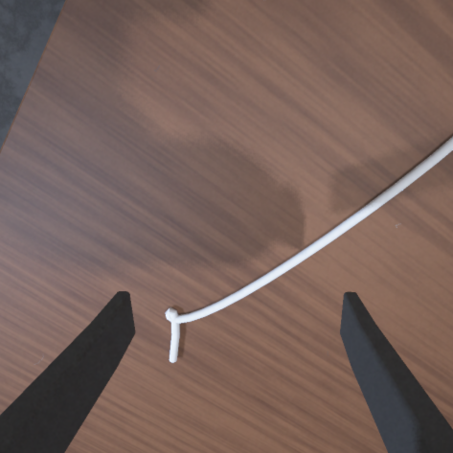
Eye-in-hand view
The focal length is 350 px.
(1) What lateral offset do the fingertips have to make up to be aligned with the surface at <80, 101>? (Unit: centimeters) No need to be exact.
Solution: Left by 9cm.
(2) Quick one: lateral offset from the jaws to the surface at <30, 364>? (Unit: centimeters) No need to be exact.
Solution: Left by 17cm.
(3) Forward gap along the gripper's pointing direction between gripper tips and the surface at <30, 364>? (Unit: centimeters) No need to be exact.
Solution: 9cm.
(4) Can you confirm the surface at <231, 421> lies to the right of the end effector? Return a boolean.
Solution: False
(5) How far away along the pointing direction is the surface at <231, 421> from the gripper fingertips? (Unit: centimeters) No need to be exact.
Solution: 9cm.
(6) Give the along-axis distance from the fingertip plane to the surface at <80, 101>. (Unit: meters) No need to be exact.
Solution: 0.09m.
